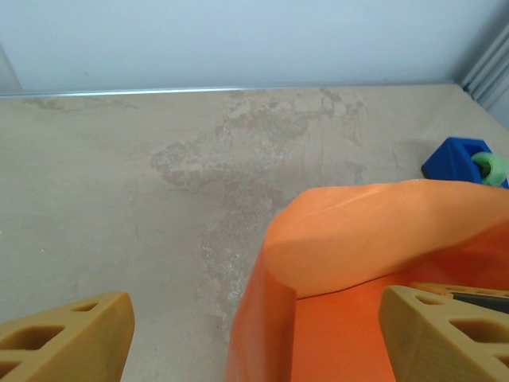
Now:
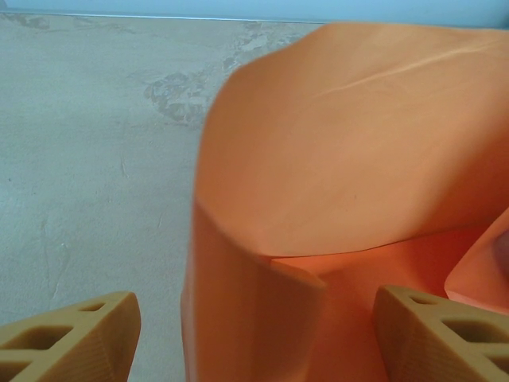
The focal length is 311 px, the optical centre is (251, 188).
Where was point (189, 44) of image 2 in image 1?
[184, 116]
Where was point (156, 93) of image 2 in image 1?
[159, 162]
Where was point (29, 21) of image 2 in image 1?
[46, 103]
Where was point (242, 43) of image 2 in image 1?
[229, 111]
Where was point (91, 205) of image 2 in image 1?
[114, 267]
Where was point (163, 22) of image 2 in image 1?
[160, 96]
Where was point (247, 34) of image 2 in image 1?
[233, 103]
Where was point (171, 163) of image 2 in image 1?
[177, 225]
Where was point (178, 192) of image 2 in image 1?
[185, 250]
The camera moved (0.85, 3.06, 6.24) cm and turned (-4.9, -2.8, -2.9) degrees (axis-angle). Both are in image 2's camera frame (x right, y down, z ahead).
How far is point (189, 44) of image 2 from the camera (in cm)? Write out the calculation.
Match in image 1: (184, 116)
Lens distortion: small
With the camera's turn undone = (184, 116) rotated by (4.9, 2.8, 2.9) degrees = (203, 85)
Shift in y = 85 - 44 = 41 px
Pixels from centre = 85 - 188 = -103 px
Depth = (focal length · move down - pixels from centre · move ahead) / shift = (311 · 3.06 - (-103) · 6.24) / 41 = (951.66 - (-642.72)) / 41 = 1594.38 / 41 = 38.9 cm
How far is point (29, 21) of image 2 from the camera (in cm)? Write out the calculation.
Match in image 1: (46, 103)
Lens distortion: small
With the camera's turn undone = (46, 103) rotated by (4.9, 2.8, 2.9) degrees = (67, 67)
Shift in y = 67 - 21 = 46 px
Pixels from centre = 67 - 188 = -121 px
Depth = (focal length · move down - pixels from centre · move ahead) / shift = (311 · 3.06 - (-121) · 6.24) / 46 = (951.66 - (-755.04)) / 46 = 1706.7 / 46 = 37.1 cm
